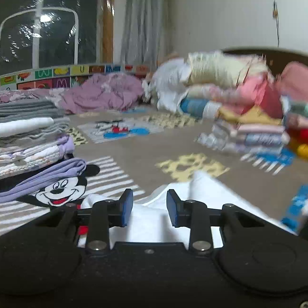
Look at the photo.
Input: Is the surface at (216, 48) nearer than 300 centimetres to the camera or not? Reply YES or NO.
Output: YES
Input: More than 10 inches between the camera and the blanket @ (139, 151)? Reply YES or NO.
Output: YES
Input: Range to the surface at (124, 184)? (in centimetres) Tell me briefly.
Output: The camera sees the surface at (124, 184) at a depth of 34 centimetres.
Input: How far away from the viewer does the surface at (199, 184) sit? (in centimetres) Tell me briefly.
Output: The distance from the camera to the surface at (199, 184) is 25 centimetres.
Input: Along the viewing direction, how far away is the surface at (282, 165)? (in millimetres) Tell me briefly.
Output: Along the camera's viewing axis, the surface at (282, 165) is 404 millimetres out.
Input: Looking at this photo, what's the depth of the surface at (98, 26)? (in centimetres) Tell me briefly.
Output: Relative to the camera, the surface at (98, 26) sits at a depth of 140 centimetres.
